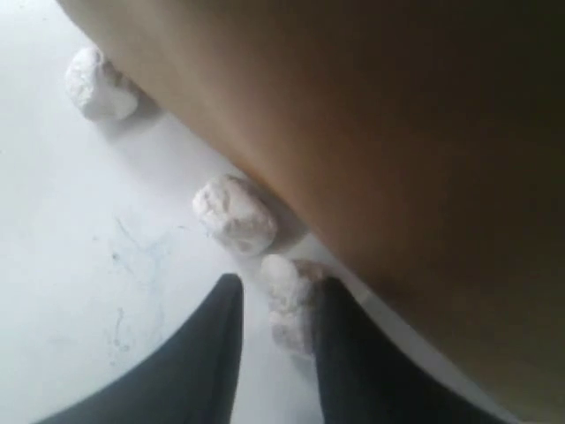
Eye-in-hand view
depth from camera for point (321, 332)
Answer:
106 millimetres.
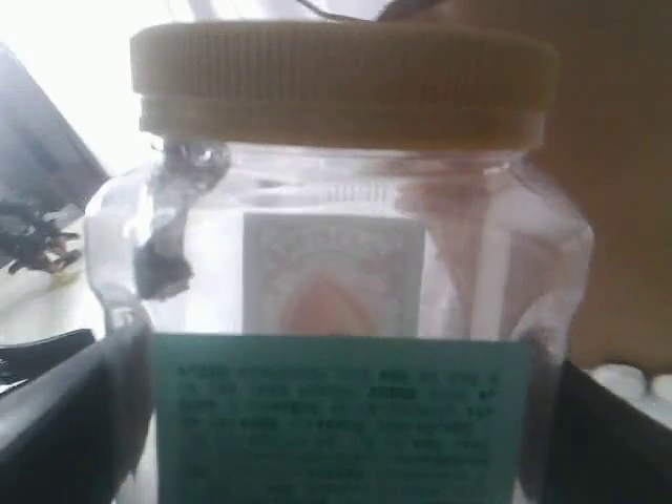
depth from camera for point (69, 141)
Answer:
2069 millimetres.
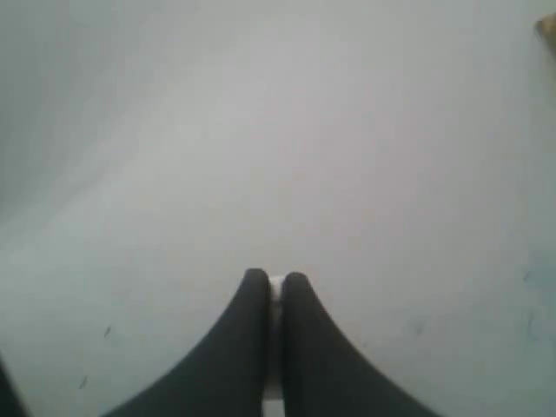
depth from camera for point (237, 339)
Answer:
81 millimetres.
